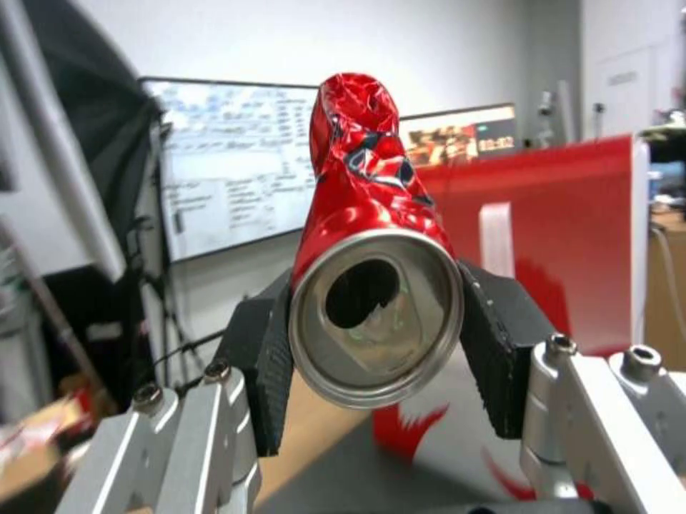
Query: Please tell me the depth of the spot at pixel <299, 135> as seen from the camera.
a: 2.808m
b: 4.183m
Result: a
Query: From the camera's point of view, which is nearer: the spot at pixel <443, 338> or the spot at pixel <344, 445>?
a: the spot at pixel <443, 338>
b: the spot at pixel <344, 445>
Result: a
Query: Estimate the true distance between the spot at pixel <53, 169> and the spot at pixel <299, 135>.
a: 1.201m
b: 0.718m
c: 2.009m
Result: c
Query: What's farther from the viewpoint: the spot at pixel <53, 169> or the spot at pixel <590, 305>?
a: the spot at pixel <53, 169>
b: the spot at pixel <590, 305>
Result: a
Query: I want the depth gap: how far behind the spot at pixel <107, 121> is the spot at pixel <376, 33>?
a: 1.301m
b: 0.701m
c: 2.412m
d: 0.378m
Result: c
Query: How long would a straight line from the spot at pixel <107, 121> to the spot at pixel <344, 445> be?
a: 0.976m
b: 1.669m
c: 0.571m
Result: a
